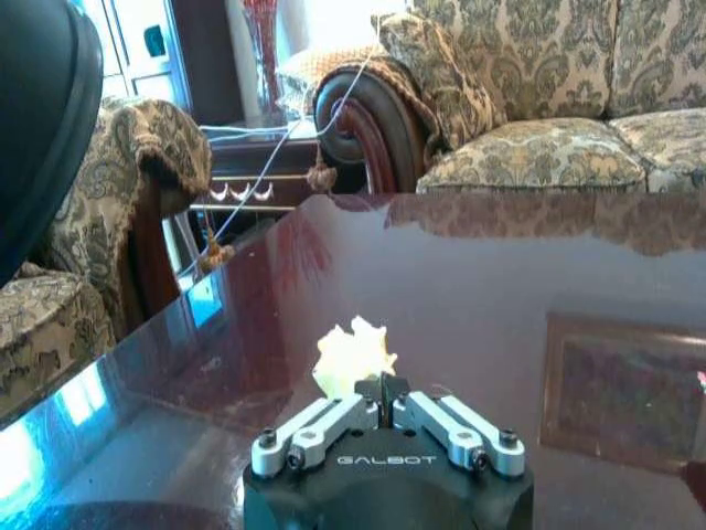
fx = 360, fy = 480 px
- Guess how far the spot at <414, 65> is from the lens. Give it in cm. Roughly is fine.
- around 107 cm
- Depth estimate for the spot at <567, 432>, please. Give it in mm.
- around 198 mm
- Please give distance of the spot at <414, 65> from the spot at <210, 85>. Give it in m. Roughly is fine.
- around 1.43 m
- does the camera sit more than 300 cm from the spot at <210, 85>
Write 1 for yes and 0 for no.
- 0
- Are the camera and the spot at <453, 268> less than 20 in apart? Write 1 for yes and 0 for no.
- 1
